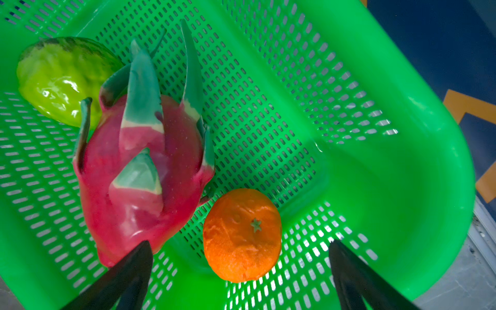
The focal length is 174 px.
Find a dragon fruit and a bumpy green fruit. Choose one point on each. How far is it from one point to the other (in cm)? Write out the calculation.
Dragon fruit: at (139, 174), depth ≈ 9.6 cm
Bumpy green fruit: at (59, 83), depth ≈ 13.2 cm
Gap across the image ≈ 10.3 cm
Depth gap = 13.2 - 9.6 = 3.6 cm
Total distance = √(gap across the image² + depth gap²) = √(10.3² + 3.6²) = 10.9 cm
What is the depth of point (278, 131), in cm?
18.9
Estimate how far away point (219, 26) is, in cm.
18.8
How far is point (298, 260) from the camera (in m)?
0.142
